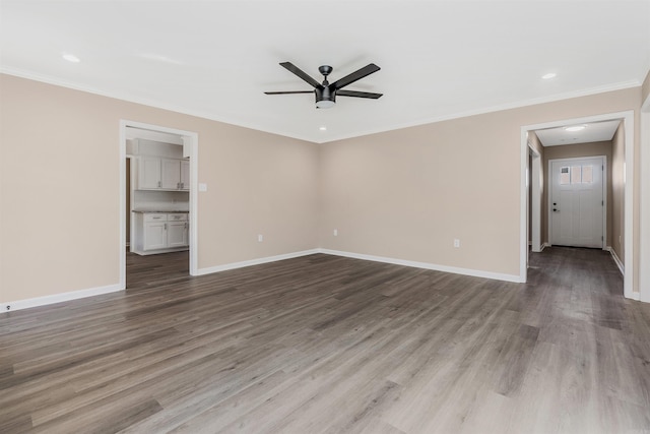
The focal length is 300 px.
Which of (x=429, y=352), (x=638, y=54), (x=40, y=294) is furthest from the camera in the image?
(x=40, y=294)

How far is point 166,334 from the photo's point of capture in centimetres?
245

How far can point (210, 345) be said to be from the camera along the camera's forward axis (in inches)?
89.5

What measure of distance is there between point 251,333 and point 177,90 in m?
2.98

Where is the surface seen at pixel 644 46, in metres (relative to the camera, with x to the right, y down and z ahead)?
(2.73, -1.46, 2.54)

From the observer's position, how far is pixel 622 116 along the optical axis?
3.35 m

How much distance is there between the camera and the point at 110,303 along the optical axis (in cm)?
322

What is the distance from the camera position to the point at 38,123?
3.13 meters

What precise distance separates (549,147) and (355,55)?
692 centimetres

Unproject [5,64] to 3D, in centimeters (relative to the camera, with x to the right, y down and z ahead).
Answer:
(-313, -149, 290)

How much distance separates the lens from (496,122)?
413 cm

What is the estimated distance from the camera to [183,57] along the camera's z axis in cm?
275

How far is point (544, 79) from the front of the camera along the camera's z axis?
323 centimetres

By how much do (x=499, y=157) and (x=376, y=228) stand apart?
2.27 metres

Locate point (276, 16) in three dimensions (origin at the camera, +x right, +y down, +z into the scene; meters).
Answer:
(-0.35, -1.44, 2.13)

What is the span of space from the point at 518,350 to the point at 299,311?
1.87 m

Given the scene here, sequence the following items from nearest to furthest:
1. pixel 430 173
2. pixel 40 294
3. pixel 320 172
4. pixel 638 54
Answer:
pixel 638 54
pixel 40 294
pixel 430 173
pixel 320 172

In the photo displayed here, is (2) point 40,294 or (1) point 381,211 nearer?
(2) point 40,294

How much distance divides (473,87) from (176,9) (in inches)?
123

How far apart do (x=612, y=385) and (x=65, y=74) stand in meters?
5.28

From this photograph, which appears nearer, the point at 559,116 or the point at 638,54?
the point at 638,54

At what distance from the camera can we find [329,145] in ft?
20.5
